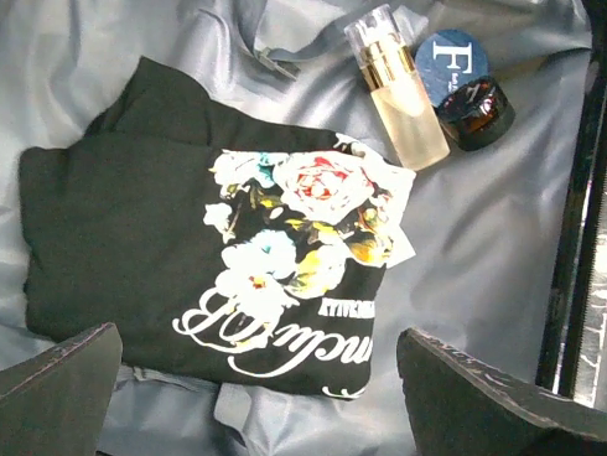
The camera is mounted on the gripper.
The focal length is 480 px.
The vertical direction in the picture that takes the black garment located at (165, 234) to the blue lid is up.
With the blue lid as the reference, the black garment located at (165, 234) lies to the left in the picture.
